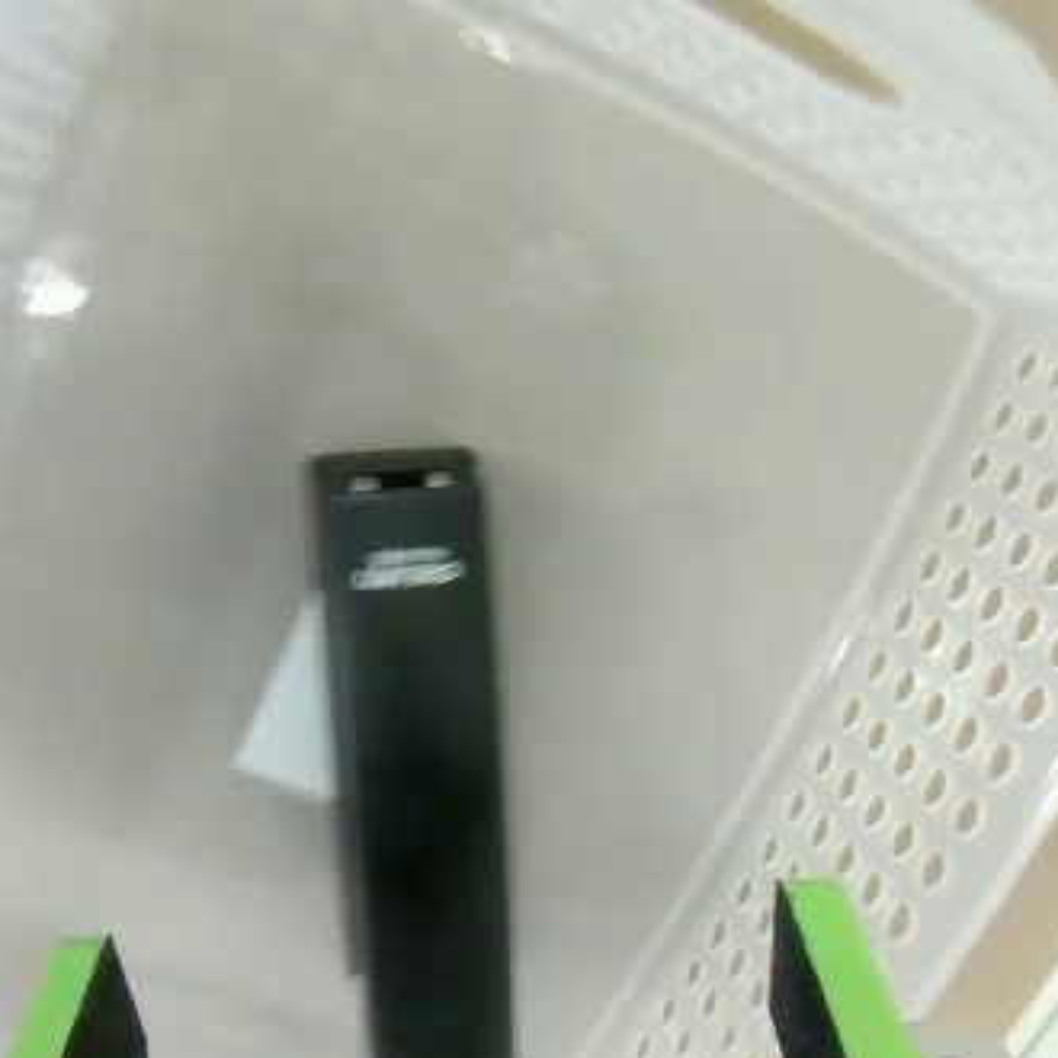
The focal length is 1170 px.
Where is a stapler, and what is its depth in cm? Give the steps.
Pixel: (418, 764)
Opposite edges: (334, 775), (501, 764)
Apparent size = sqrt((501 - 334)^2 + (775 - 764)^2) = 167 px
Physical size: about 2.9 cm
Depth = focal length * physical size / apparent size = 1170 * 2.9 / 167 = 20.3 cm
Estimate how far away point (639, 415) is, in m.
0.23
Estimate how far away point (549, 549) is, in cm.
23.4
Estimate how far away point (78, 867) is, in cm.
25.2
